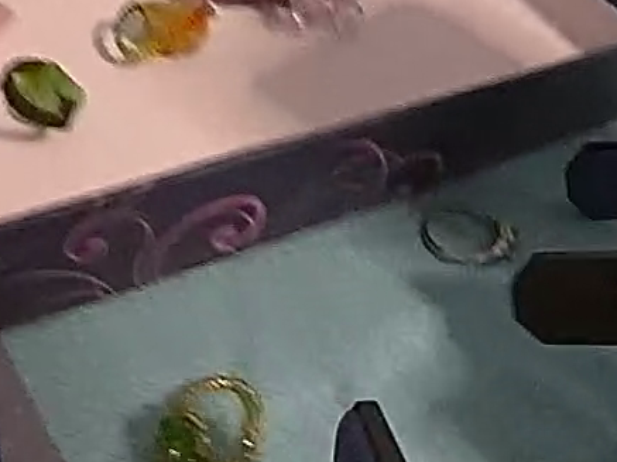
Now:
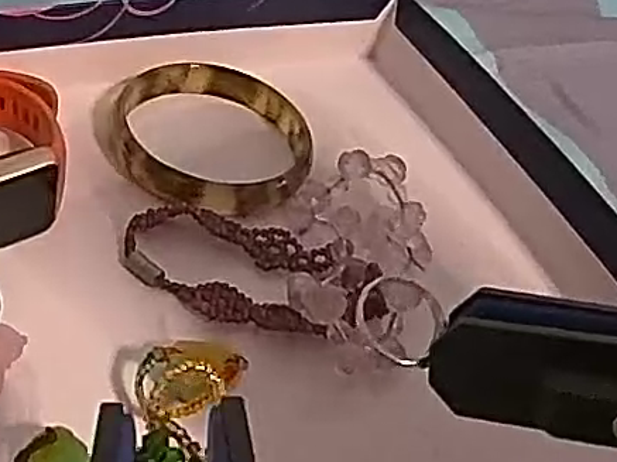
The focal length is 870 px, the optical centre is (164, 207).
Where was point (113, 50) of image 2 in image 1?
out of view
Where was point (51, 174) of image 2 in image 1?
out of view
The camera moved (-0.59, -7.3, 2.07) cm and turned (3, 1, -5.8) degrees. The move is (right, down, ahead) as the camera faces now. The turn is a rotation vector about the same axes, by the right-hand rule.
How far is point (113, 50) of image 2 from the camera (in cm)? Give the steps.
Match in image 1: out of view, so can't triangulate
Depth ≈ 27.0 cm
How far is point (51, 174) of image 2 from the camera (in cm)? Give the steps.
Match in image 1: out of view, so can't triangulate
Depth ≈ 21.5 cm
